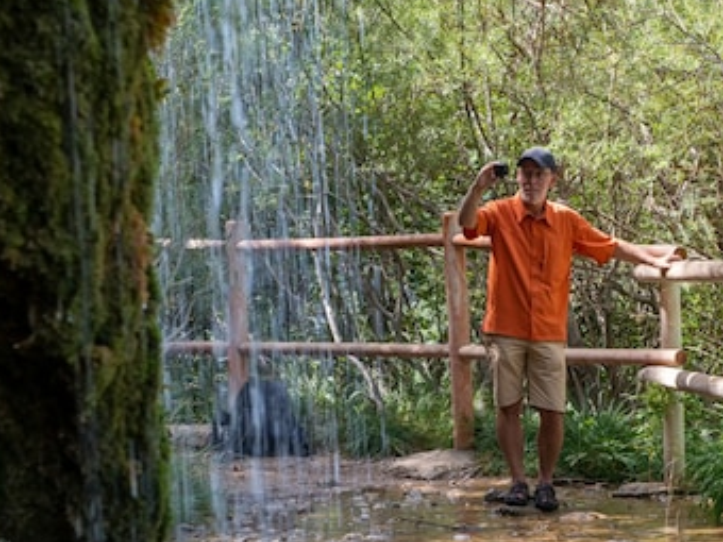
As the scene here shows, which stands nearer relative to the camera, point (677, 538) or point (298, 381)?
point (677, 538)

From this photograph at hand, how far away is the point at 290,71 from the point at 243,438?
3.06m

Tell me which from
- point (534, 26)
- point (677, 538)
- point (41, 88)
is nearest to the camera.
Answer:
point (41, 88)

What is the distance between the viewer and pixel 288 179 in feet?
42.5

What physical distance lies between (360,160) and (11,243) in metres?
10.4

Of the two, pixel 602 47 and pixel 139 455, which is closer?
pixel 139 455

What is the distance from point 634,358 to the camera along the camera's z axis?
8928mm

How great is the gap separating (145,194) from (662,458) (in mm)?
7059

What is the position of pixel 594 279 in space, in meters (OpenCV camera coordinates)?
(1.61, 0.06, 11.15)

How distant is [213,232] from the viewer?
14.2m

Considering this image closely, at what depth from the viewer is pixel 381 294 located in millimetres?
12998

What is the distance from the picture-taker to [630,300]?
11.1 meters

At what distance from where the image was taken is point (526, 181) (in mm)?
8200

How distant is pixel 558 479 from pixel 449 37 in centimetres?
342

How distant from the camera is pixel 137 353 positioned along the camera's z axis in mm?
2358

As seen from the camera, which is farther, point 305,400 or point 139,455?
point 305,400

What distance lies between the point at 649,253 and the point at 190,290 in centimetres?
615

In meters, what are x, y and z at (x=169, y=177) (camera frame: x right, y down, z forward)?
(-1.58, -0.77, 13.49)

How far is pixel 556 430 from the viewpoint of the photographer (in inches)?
332

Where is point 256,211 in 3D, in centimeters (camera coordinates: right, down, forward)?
(-87, -50, 1357)

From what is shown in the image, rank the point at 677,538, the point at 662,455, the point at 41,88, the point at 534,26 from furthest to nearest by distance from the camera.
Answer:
the point at 534,26 → the point at 662,455 → the point at 677,538 → the point at 41,88

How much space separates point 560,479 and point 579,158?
2.13 metres

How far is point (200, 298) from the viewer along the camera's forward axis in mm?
13605
